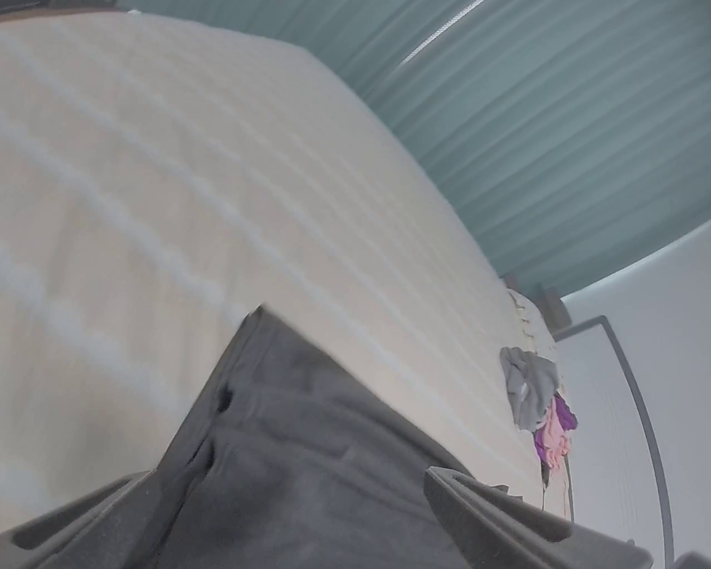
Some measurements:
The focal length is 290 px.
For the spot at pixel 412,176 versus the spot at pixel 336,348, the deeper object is the spot at pixel 412,176.
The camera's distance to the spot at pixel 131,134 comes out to 19.2cm.
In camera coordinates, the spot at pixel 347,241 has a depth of 36.6cm.
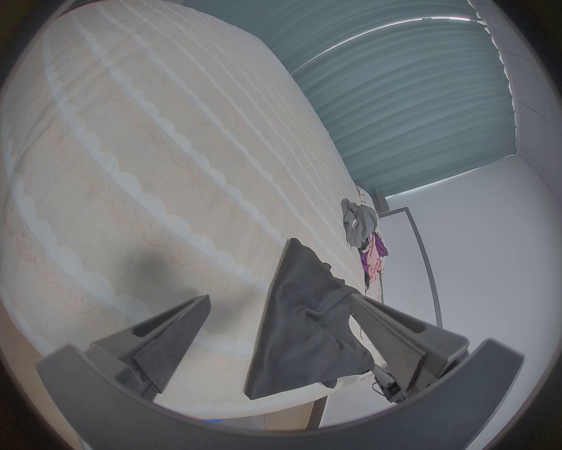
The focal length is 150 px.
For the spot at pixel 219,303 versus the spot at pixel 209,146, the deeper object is the spot at pixel 209,146.
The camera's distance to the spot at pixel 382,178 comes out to 152.3cm.
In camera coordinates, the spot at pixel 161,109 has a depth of 11.8cm.
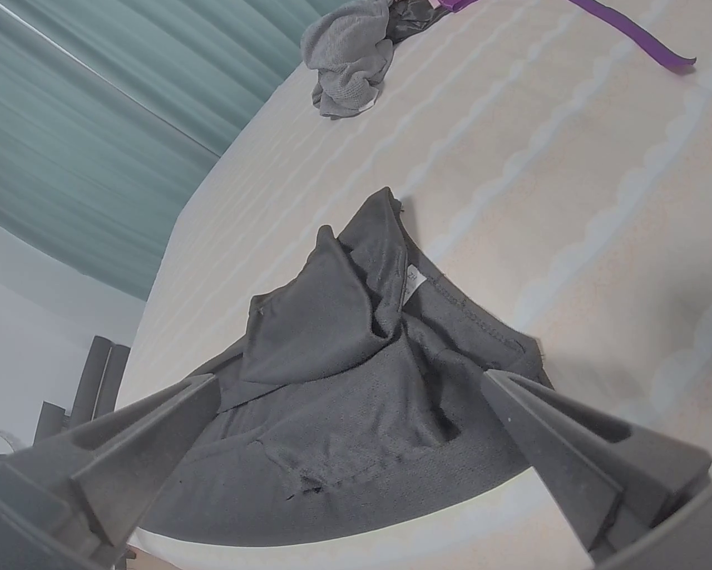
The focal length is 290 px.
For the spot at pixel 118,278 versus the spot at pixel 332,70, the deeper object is the spot at pixel 118,278.
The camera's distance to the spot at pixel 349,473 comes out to 16.3cm.
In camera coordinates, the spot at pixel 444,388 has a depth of 14.7cm.
